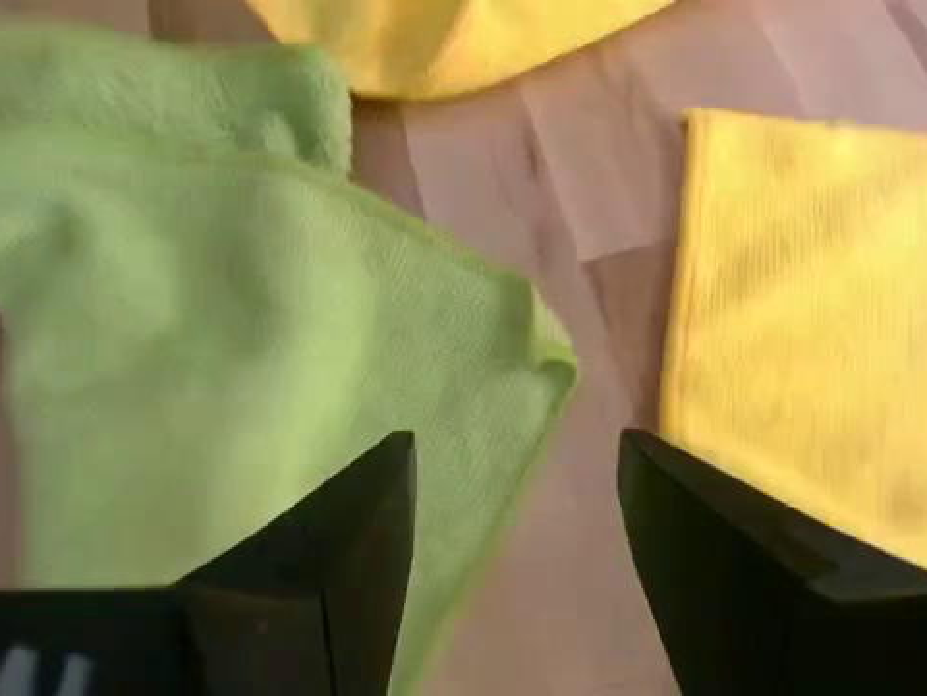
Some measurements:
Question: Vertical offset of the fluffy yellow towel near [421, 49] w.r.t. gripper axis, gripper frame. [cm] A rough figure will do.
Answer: up: 8

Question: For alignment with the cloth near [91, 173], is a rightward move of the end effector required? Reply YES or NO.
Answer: NO.

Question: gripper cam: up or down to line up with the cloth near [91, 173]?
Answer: up

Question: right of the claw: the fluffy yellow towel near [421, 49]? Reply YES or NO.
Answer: NO.

